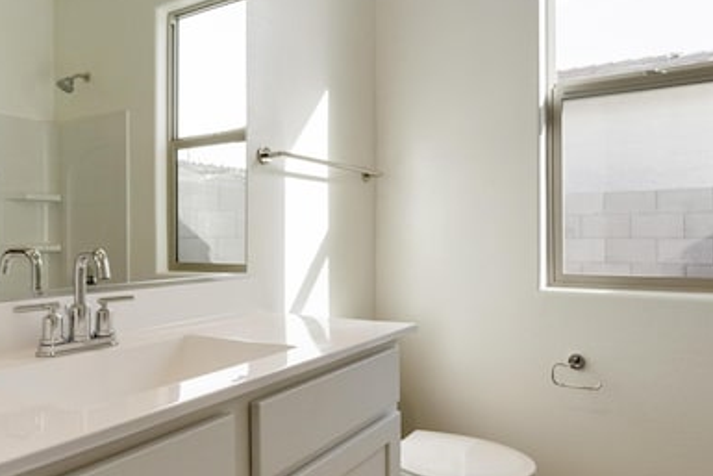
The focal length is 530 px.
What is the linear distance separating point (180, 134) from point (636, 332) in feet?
5.10

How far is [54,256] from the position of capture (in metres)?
1.20

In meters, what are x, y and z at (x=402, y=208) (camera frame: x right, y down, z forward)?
(0.20, -0.12, 2.22)

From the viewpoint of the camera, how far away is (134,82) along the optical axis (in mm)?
1381

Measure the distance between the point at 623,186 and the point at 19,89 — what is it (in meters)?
1.80

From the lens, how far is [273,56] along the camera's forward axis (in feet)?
5.82

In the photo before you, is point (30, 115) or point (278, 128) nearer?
point (30, 115)

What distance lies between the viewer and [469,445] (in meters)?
1.73

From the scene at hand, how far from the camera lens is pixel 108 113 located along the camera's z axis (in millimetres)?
1321

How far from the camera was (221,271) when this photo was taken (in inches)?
62.1

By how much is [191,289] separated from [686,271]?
5.21 ft

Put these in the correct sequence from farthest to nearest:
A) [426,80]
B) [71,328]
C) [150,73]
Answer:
1. [426,80]
2. [150,73]
3. [71,328]

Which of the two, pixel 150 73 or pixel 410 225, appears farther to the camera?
pixel 410 225

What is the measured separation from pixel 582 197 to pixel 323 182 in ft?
3.16

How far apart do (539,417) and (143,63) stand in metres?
1.70

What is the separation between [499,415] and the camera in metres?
1.97

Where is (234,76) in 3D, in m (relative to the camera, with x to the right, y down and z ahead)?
(-0.35, -0.47, 1.63)

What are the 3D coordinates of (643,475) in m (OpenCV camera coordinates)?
(0.97, 0.80, 1.70)

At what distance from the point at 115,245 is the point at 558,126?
5.09 ft

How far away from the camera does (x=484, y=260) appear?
201cm

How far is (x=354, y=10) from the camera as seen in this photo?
86.9 inches

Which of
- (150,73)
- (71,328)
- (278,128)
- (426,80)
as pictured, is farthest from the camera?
(426,80)
